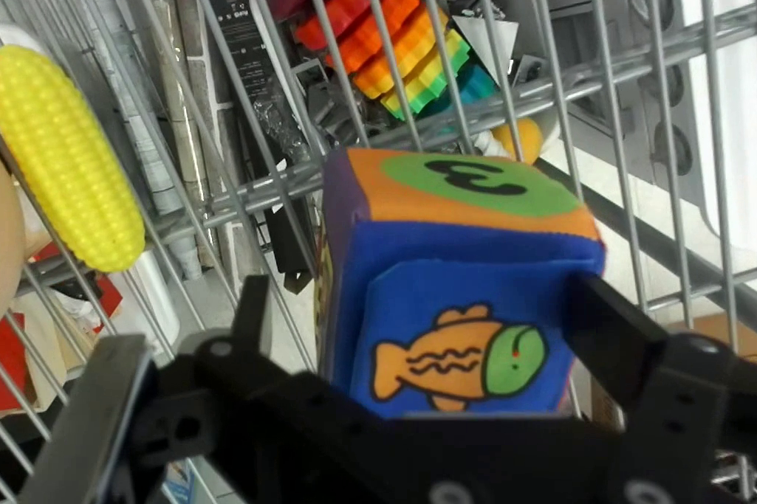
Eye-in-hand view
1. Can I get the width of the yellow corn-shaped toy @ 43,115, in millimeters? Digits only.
32
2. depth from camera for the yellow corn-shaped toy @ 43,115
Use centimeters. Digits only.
19.2
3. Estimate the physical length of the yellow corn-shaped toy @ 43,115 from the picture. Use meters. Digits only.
0.091
